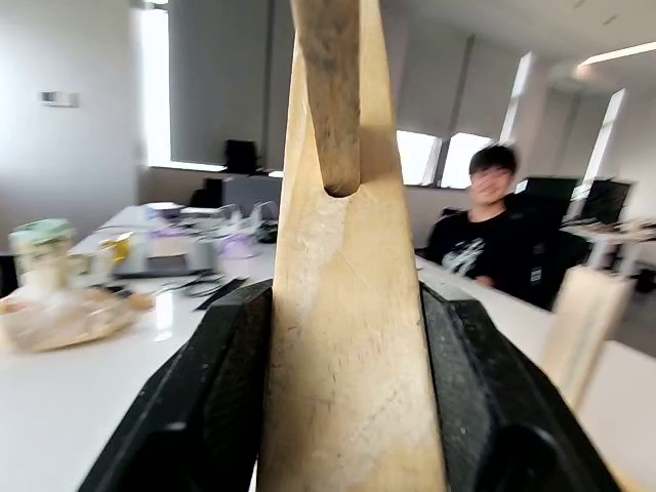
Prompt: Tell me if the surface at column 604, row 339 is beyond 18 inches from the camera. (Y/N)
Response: N

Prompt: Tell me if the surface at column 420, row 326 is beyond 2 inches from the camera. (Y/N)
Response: Y

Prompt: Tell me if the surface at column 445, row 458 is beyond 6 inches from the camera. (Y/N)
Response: N

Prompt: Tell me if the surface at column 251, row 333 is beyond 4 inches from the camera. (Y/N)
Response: N

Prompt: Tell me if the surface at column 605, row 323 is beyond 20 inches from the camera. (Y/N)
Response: N

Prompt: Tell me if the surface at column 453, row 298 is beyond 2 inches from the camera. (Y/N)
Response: Y

